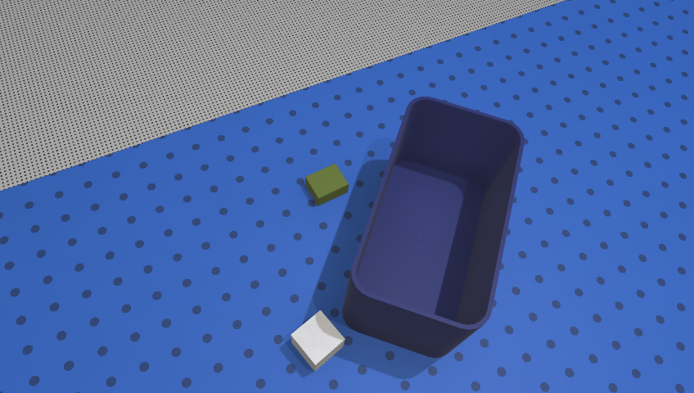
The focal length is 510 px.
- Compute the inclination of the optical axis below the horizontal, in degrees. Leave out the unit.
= 62
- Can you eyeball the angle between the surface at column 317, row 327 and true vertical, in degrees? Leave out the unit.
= 90
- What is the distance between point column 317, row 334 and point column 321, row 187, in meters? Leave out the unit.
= 0.141
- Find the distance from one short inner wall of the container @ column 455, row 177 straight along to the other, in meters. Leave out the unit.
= 0.177
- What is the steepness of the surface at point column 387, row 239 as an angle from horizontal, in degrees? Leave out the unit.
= 0
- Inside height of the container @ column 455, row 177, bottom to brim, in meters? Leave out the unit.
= 0.098
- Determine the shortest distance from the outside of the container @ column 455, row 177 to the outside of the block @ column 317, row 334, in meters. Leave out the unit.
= 0.015
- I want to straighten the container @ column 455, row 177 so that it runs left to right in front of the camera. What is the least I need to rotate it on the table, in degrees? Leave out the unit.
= 72
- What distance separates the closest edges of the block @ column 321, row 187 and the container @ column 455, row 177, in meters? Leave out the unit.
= 0.031
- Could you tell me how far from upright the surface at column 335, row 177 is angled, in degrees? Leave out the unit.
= 90
